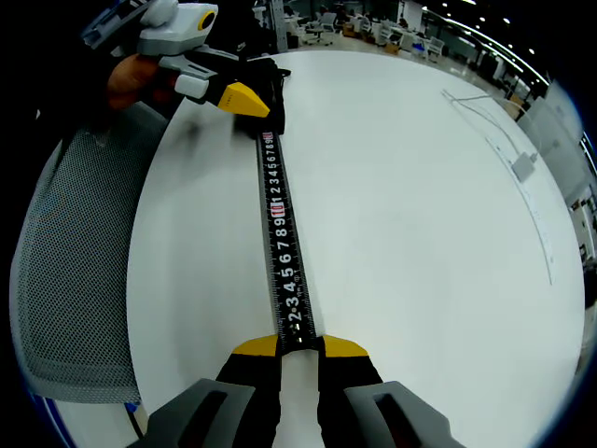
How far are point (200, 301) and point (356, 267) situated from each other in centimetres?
12.5

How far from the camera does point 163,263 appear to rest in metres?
0.151

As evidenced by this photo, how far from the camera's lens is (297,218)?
158mm

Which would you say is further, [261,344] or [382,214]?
[382,214]

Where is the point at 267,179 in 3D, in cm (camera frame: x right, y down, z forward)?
(-2.6, -4.6, 15.2)

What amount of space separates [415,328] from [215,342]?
0.494ft

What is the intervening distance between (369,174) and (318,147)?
0.060m

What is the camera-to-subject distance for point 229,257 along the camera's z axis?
14.9cm

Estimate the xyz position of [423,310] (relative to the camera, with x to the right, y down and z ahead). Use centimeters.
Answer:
(9.4, 5.6, 12.3)

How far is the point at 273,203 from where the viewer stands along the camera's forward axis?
14.0cm

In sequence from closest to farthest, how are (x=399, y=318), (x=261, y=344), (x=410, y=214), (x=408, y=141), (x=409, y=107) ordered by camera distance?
(x=261, y=344), (x=399, y=318), (x=410, y=214), (x=408, y=141), (x=409, y=107)

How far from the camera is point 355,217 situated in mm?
155

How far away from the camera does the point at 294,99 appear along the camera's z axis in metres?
0.230

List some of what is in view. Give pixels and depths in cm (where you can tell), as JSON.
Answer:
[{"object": "numbered blade", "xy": [279, 225], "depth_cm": 13.2}, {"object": "case", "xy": [266, 84], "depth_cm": 15.5}, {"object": "mesh chair", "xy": [75, 260]}]

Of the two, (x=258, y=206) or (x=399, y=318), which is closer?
(x=399, y=318)

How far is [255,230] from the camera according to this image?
0.157m

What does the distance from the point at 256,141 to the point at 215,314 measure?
0.551ft

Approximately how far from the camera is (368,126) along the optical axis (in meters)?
0.198
